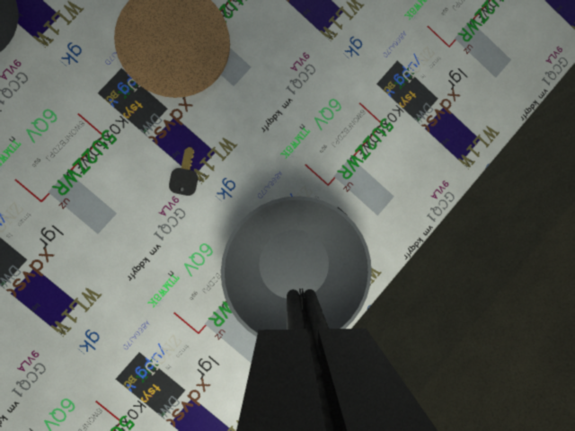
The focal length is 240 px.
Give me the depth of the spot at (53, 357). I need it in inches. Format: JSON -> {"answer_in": 9}
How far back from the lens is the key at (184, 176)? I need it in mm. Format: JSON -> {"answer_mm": 224}
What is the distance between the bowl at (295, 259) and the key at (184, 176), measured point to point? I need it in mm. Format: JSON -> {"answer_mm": 129}
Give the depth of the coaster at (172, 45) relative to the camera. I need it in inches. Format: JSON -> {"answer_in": 9}
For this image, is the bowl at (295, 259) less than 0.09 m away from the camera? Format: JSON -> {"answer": false}
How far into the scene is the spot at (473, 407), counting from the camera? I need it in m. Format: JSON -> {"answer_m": 0.29}
